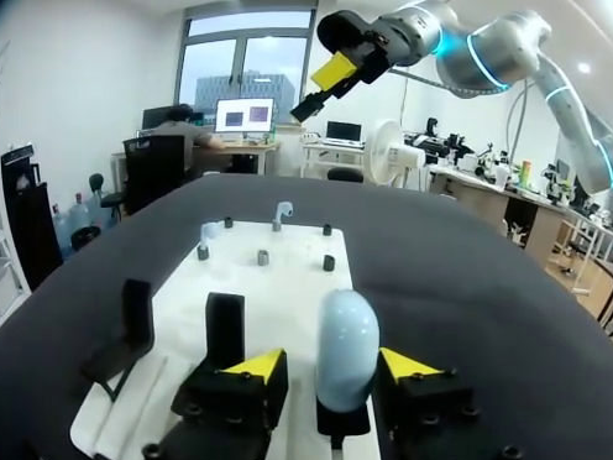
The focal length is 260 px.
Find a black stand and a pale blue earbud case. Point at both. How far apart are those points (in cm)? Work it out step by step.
Black stand: at (341, 422), depth ≈ 8.4 cm
Pale blue earbud case: at (344, 335), depth ≈ 8.8 cm
Offset across the image ≈ 3.5 cm
Depth offset = 8.8 − 8.4 = 0.4 cm
Distance = √(offset across the image² + depth offset²) = √(3.5² + 0.4²) = 3.5 cm
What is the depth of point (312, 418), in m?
0.105
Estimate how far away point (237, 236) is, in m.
0.278
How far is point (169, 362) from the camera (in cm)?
11.8
